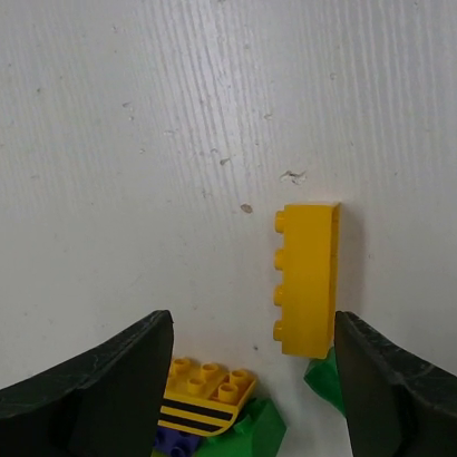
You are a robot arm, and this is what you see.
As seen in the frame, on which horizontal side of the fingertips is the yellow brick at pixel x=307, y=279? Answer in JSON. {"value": "right"}
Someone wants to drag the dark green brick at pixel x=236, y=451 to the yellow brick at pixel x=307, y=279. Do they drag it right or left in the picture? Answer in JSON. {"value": "right"}
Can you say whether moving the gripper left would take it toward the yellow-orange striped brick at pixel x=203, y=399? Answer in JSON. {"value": true}
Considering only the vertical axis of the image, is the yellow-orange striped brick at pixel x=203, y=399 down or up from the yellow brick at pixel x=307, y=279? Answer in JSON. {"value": "down"}
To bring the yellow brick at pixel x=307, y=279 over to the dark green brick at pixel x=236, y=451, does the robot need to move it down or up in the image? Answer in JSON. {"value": "down"}
